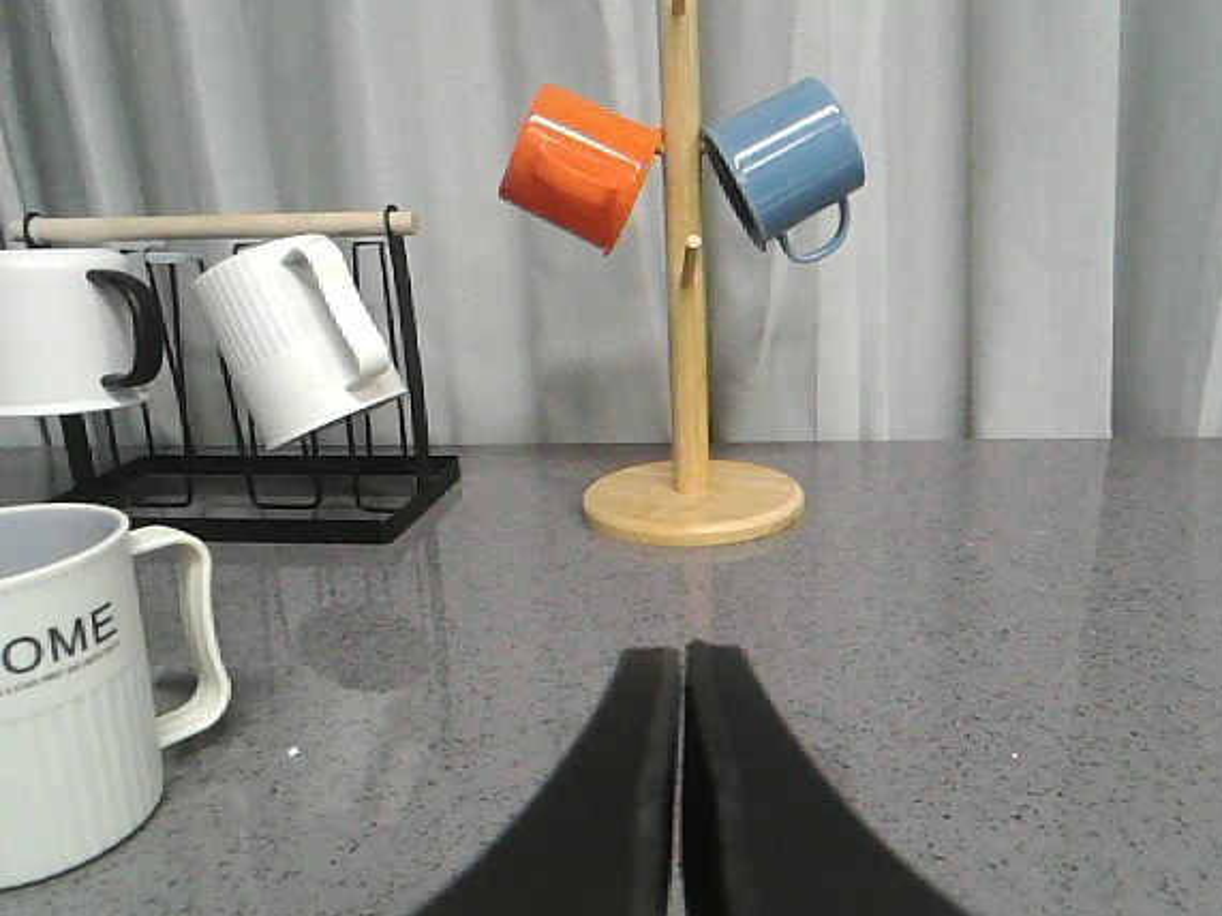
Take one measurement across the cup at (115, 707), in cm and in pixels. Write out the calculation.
True size ~ 10.5 cm
Edges: (115, 510), (115, 844)
Apparent size = 844 - 510 = 334 px
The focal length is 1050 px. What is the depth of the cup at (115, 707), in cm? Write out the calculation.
Distance from the camera = focal length * true size / apparent size = 1050 * 10.5 / 334 = 33.0 cm
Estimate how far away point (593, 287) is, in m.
0.777
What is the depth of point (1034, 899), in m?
0.301
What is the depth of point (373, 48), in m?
0.728
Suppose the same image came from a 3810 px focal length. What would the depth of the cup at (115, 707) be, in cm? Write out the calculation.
Distance from the camera = focal length * true size / apparent size = 3810 * 10.5 / 334 = 119.8 cm
